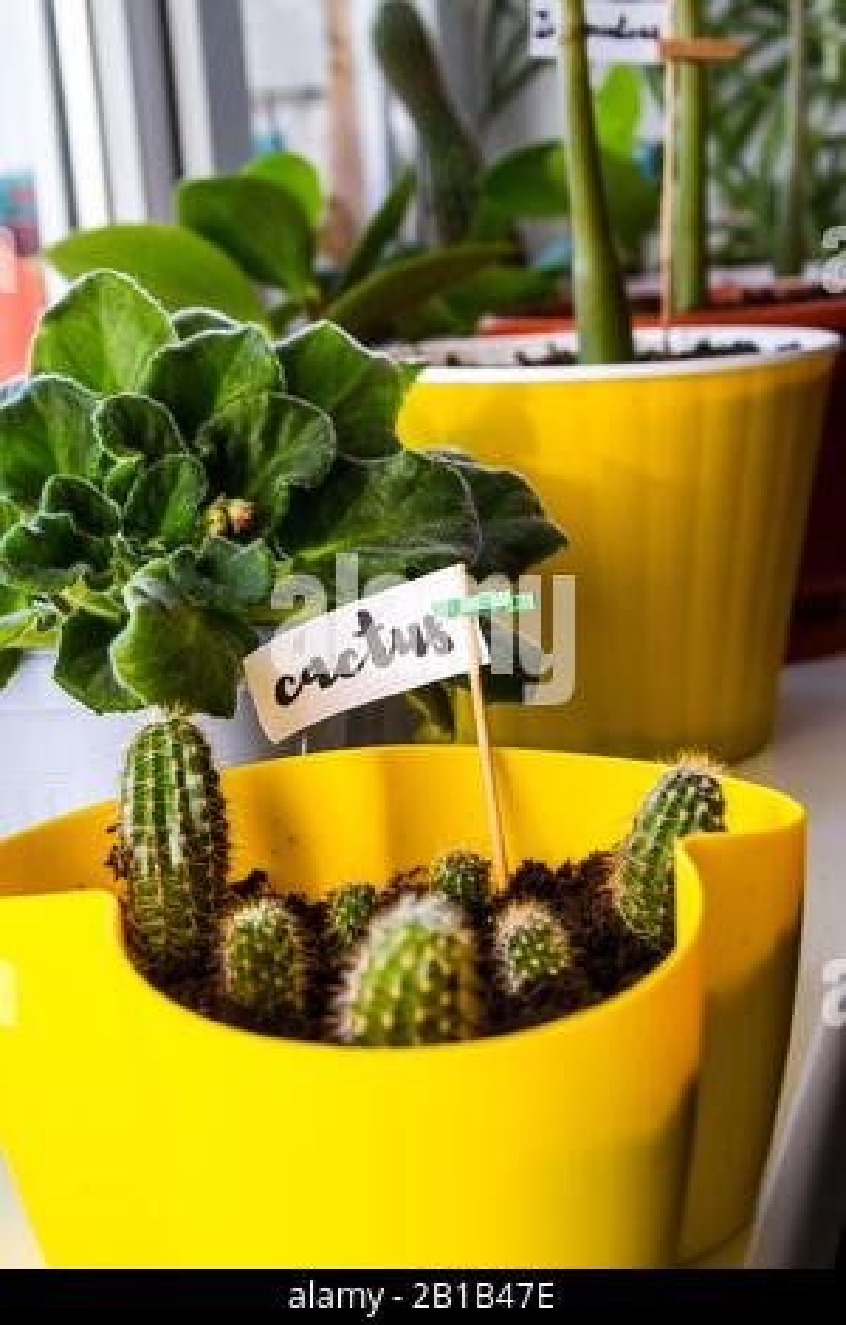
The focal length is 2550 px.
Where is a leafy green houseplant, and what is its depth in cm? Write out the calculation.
Pixel: (280, 255)
Endpoints: (66, 238), (545, 283)
Size in the image = √((545 − 66)² + (283 − 238)²) = 481 px
Real size ≈ 15.3 cm
Depth = focal length × real size / size in the image = 2550 × 15.3 / 481 = 81.1 cm
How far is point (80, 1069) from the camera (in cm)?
45.4
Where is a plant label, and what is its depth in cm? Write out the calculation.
Pixel: (365, 655)
Endpoints: (255, 700), (472, 618)
Size in the image = √((472 − 255)² + (700 − 618)²) = 232 px
Real size ≈ 4.8 cm
Depth = focal length × real size / size in the image = 2550 × 4.8 / 232 = 52.8 cm
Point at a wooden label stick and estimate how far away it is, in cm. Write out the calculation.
Pixel: (480, 709)
Endpoints: (469, 582), (497, 889)
Size in the image = √((497 − 469)² + (889 − 582)²) = 308 px
Real size ≈ 6.0 cm
Depth = focal length × real size / size in the image = 2550 × 6.0 / 308 = 49.7 cm
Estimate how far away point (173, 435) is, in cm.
54.8
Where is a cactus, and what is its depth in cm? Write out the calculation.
Pixel: (173, 847)
Endpoints: (170, 720), (170, 976)
Size in the image = 976 − 720 = 256 px
Real size ≈ 5.0 cm
Depth = focal length × real size / size in the image = 2550 × 5.0 / 256 = 49.8 cm
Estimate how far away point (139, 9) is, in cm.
99.5
